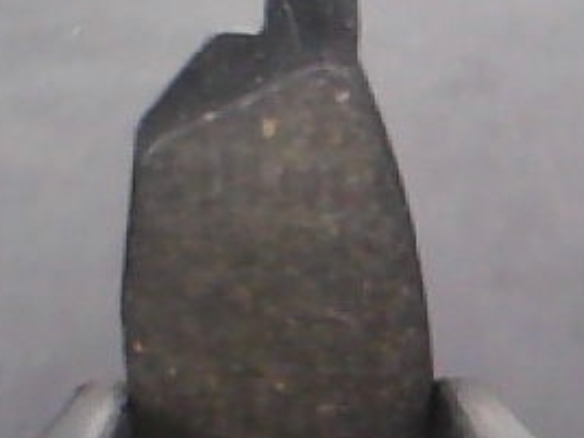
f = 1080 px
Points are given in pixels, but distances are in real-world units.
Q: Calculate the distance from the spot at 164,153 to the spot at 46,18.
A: Best guess: 77 cm.
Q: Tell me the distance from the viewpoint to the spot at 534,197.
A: 60 cm or so.
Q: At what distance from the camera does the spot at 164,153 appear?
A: It's about 12 cm away.
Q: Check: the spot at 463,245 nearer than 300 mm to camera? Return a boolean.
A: false
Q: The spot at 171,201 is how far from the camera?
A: Looks like 12 cm.
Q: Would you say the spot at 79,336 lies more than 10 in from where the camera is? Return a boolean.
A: true
